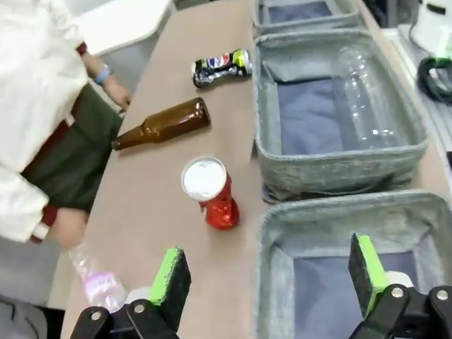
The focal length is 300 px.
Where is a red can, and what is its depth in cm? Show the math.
Pixel: (207, 181)
Endpoints: (197, 201), (230, 184)
Size in pixels = √((230 − 197)² + (201 − 184)²) = 37 px
Actual size ≈ 4.2 cm
Distance from the camera = focal length × actual size / size in pixels = 300 × 4.2 / 37 = 34.1 cm
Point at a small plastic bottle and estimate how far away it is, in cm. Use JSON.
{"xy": [105, 292], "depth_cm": 35.8}
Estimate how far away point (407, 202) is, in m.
0.281
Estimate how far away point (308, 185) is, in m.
0.343
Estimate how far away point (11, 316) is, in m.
0.654
